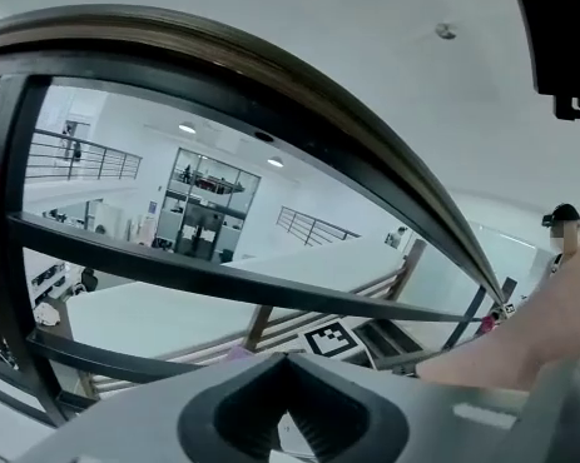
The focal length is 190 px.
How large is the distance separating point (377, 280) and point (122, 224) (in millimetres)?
8083

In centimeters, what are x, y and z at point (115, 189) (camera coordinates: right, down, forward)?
(-472.6, -134.2, 410.9)

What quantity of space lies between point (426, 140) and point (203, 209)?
7.131 m

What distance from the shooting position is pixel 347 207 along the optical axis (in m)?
4.716

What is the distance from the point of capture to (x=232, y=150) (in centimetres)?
540.4

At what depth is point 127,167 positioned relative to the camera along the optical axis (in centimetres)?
483.2

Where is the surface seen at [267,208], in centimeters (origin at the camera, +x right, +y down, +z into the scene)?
(-91.7, -96.3, 779.4)

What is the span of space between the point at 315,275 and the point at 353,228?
2.554 m

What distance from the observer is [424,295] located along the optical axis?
3710 millimetres

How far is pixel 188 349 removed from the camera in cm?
173.2

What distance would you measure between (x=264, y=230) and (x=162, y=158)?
4.812 metres

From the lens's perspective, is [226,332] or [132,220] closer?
[226,332]

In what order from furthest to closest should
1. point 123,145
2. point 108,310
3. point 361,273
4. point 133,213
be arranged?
point 133,213 > point 123,145 > point 361,273 > point 108,310

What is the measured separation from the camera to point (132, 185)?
5.137m

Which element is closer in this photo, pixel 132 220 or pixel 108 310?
pixel 108 310

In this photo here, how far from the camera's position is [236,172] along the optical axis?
286.00 inches

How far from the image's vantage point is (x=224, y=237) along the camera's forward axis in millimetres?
7585

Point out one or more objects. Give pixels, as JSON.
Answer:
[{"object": "thin dark bars", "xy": [3, 235]}, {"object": "long dark curved handrail", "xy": [281, 90]}]
